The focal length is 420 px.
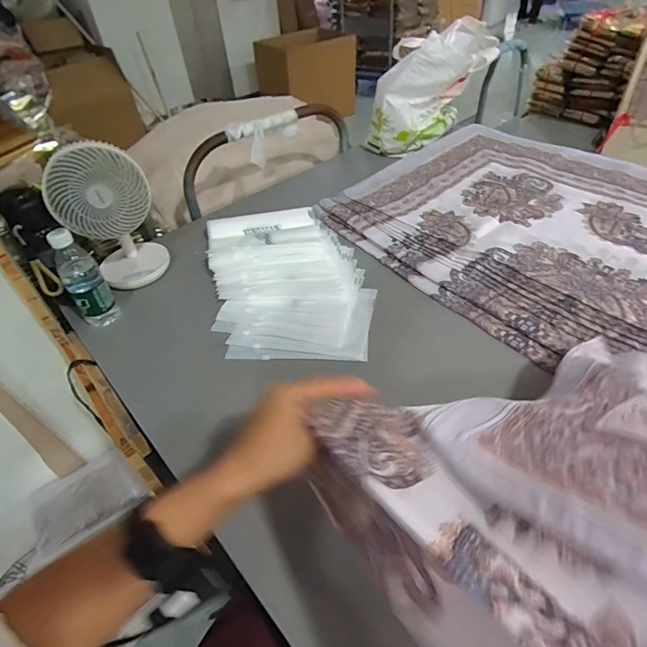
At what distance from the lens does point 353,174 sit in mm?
1195

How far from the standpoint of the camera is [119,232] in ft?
2.551

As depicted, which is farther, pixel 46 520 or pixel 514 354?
pixel 46 520

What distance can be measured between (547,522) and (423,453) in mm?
120

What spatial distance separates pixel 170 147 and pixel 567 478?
1243 millimetres

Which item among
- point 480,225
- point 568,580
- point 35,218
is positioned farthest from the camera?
point 480,225

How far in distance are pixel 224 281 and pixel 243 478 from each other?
0.486 meters

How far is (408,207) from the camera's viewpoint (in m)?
0.910

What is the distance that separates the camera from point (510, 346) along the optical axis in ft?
2.101

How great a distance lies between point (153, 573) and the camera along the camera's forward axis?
355mm

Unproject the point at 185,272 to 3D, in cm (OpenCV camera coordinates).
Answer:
(-28.3, -10.5, 86.6)

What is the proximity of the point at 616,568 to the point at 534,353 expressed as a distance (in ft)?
1.293

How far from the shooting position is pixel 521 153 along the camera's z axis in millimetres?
1047

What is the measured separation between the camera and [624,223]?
80.1cm

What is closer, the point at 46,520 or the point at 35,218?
the point at 35,218

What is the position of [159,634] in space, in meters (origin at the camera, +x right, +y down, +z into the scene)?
(-0.367, 0.696, 0.948)

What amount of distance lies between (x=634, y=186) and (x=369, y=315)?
664 millimetres

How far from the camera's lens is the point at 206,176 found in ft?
3.759

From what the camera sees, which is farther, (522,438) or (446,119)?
(446,119)

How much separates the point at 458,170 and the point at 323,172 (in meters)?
0.367

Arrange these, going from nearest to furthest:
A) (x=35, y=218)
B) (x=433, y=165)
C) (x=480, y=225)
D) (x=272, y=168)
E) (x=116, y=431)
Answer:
(x=116, y=431) → (x=35, y=218) → (x=480, y=225) → (x=433, y=165) → (x=272, y=168)

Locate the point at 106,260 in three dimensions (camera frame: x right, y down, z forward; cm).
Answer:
(-44.7, -13.0, 87.5)

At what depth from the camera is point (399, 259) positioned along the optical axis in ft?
2.650
